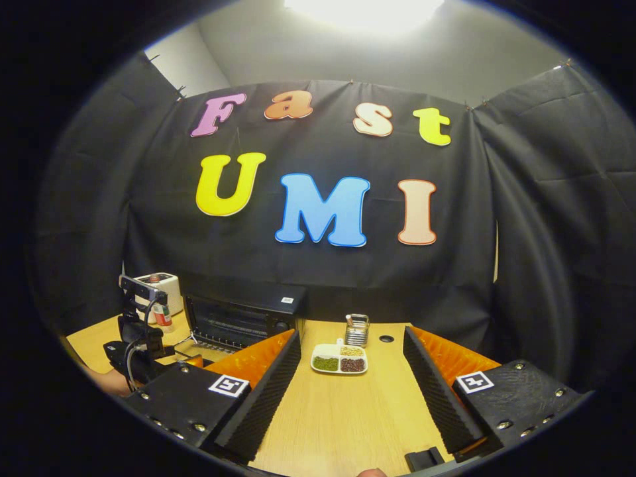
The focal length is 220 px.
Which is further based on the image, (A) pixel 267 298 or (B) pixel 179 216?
(B) pixel 179 216

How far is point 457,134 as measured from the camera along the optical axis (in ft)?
2.333

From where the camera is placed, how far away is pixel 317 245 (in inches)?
29.54

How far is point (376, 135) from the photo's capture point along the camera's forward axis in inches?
28.95

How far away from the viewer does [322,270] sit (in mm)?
747

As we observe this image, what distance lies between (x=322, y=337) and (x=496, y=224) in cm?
85.8

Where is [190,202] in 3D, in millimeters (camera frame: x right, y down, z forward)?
(-577, -182, 813)

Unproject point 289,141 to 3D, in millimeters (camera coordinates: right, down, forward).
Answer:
(-127, -437, 762)

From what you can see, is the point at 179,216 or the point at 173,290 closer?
the point at 173,290

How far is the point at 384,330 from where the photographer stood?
0.683 m

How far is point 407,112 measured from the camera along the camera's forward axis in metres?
0.738

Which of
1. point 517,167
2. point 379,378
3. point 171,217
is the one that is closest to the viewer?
point 379,378

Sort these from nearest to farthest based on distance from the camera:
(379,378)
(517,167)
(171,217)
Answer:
(379,378) → (517,167) → (171,217)

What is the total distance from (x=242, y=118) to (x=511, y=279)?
1379 mm

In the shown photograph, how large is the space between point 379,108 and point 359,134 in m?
0.213

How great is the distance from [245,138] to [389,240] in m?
0.763

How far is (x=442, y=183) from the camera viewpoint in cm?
70.7

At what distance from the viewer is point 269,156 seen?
0.769 meters

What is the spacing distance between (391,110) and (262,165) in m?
0.624

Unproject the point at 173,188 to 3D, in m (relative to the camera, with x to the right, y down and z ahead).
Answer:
(-0.691, -0.265, 0.804)

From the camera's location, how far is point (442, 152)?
0.714m

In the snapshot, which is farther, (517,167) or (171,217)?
(171,217)

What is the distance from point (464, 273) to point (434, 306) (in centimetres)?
18.9
